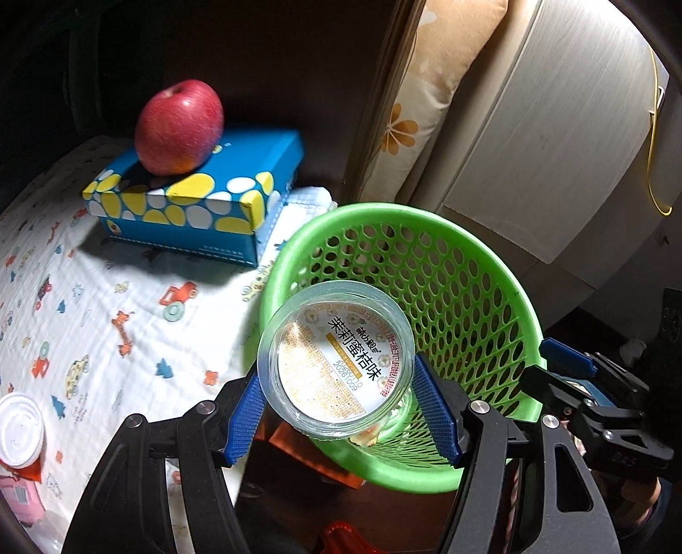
depth of the red apple @ 179,128
=> 14.6 cm
Determine whether the blue tissue box @ 196,196 or the cabinet @ 533,149 is closer to the camera.
=> the blue tissue box
depth of the surface at 562,269
=> 57.5 cm
Checking: how far is the surface at 230,471 from my camera right now?
=> 14.3 cm
How far would I have to move to get from the cabinet @ 533,149 to the red apple @ 179,128 in a straight line?
=> 57.3 cm
What's the distance to the surface at 430,184 from the camera position?
=> 64.5 cm
Camera distance of the surface at 227,396?
=> 8.3 cm
